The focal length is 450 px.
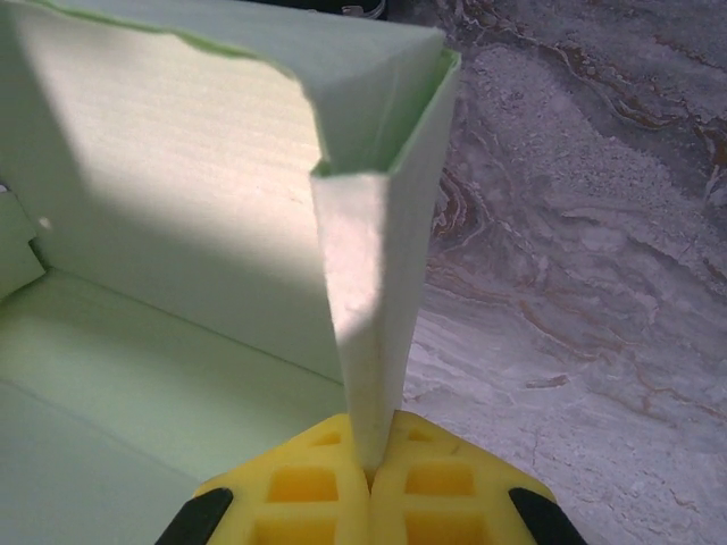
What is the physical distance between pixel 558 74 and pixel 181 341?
0.915 ft

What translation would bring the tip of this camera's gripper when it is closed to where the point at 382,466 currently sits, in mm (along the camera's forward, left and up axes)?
(-23, -2, 5)

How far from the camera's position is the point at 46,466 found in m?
0.14

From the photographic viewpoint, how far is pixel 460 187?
0.954ft

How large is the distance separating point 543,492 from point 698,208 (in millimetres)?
267

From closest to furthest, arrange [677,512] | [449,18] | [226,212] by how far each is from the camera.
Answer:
[226,212], [677,512], [449,18]

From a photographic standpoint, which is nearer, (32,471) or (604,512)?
(32,471)

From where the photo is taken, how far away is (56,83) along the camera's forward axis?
0.13 metres

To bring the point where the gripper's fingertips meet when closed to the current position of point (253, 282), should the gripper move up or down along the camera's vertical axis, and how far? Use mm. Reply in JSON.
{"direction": "up", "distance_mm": 33}

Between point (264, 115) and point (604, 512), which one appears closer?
point (264, 115)

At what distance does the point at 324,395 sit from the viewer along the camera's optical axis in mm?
149

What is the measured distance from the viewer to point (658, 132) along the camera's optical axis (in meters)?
0.27

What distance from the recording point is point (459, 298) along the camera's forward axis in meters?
0.28

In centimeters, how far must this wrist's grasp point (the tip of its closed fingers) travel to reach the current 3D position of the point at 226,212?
7.6

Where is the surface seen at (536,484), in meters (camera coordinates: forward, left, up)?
(0.065, -0.025, -0.031)

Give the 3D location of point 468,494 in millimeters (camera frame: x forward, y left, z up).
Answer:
(65, -15, -33)

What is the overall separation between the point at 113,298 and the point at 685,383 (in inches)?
11.47

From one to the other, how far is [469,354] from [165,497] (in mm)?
189

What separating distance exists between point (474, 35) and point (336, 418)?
0.30 meters

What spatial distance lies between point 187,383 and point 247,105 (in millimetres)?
96

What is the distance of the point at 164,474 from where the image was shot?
134 millimetres

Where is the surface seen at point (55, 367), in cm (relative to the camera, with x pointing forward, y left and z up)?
(15.6, 11.0, -3.4)

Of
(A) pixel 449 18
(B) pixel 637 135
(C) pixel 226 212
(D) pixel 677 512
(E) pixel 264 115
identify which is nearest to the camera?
(E) pixel 264 115

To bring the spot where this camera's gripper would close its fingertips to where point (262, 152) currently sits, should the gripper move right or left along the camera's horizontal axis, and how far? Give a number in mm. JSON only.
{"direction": "left", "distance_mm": 27}

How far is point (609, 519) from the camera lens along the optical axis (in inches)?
9.54

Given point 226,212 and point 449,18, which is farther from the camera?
point 449,18

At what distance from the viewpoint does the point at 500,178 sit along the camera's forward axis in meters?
0.29
